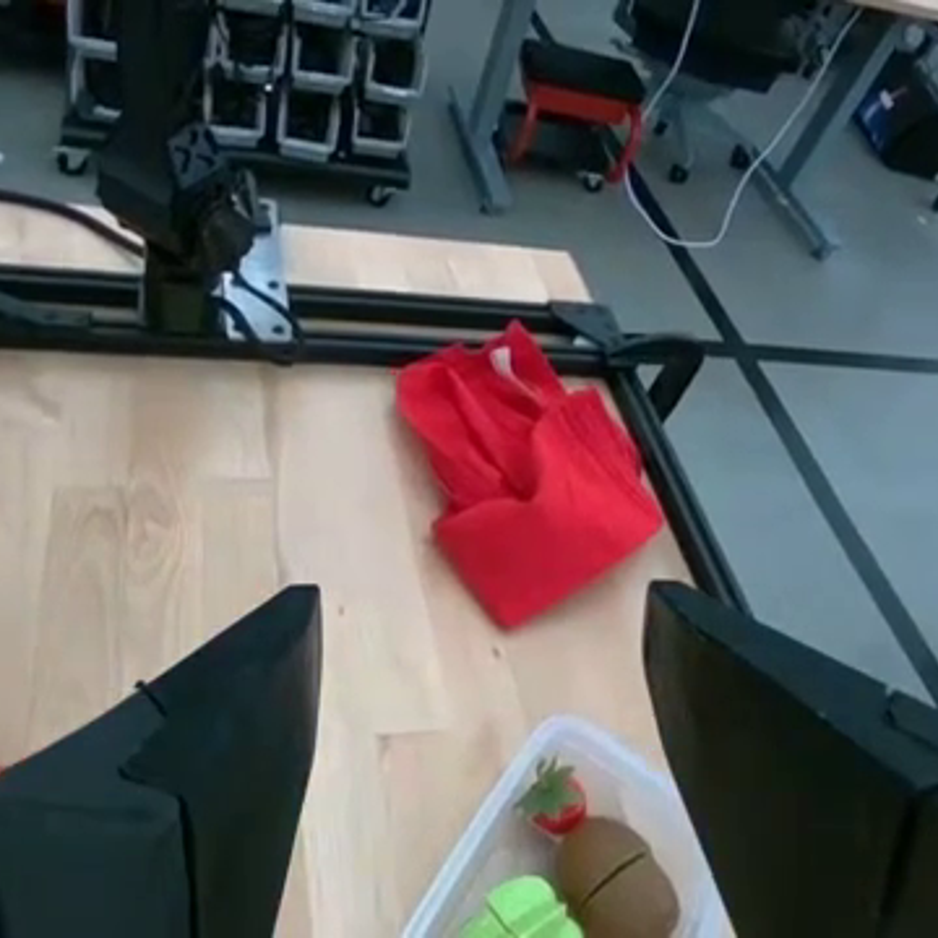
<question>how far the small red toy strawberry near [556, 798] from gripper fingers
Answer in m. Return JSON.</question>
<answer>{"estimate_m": 0.391}</answer>
